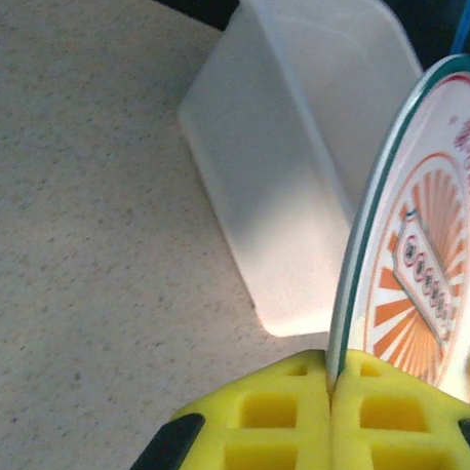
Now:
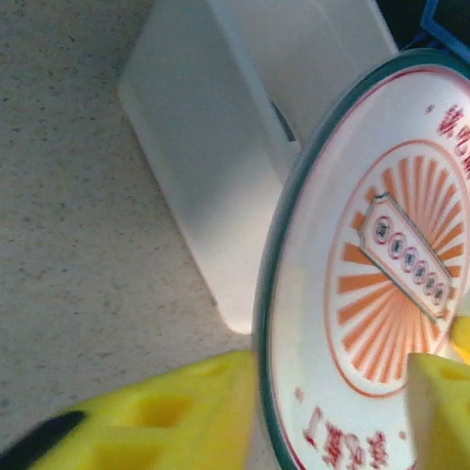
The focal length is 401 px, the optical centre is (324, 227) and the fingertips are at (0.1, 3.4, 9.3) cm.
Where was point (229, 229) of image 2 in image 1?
[272, 237]
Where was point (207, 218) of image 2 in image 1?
[253, 227]
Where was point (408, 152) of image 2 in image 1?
[431, 166]
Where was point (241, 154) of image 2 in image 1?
[289, 170]
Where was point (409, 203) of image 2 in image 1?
[429, 220]
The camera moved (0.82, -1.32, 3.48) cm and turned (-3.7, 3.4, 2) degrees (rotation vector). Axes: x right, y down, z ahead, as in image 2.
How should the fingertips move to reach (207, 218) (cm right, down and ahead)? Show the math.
Match in image 1: (253, 227)
Lens distortion: small
With the camera's turn undone = (253, 227) rotated by (3.7, -3.4, -2) degrees = (228, 204)
Disparity in x = 228 − 207 = 21 px
Pixels from centre = 228 − 324 = -96 px
Depth = (focal length × move right − pixels from centre × move ahead) / disparity = (401 × 0.82 − (-96) × 3.48) / 21 = (328.82 − (-334.08)) / 21 = 662.9 / 21 = 31.6 cm
Right of the camera = (x − centre x) × depth / focal length = (207 − 324) × 31.6 / 401 = -9.2 cm
Down from the camera = (y − centre y) × depth / focal length = (218 − 227) × 31.6 / 401 = -0.7 cm
From the fingertips = (right, down, depth) − fingertips = (-9.2, -0.7, 31.6) − (0.1, 3.4, 9.3) = (-9.3, -4.1, 22.3) cm
Between the fingers? no
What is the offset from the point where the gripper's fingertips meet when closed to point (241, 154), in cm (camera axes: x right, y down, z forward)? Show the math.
Match in image 1: (289, 170)
Lens distortion: small
With the camera's turn undone = (289, 170) rotated by (3.7, -3.4, -2) degrees = (262, 144)
Disparity in x = 262 − 241 = 21 px
Pixels from centre = 262 − 324 = -62 px
Depth = (focal length × move right − pixels from centre × move ahead) / disparity = (401 × 0.82 − (-62) × 3.48) / 21 = (328.82 − (-215.76)) / 21 = 544.58 / 21 = 25.9 cm
Right of the camera = (x − centre x) × depth / focal length = (241 − 324) × 25.9 / 401 = -5.4 cm
Down from the camera = (y − centre y) × depth / focal length = (154 − 227) × 25.9 / 401 = -4.7 cm
From the fingertips = (right, down, depth) − fingertips = (-5.4, -4.7, 25.9) − (0.1, 3.4, 9.3) = (-5.5, -8.1, 16.6) cm
Between the fingers? no
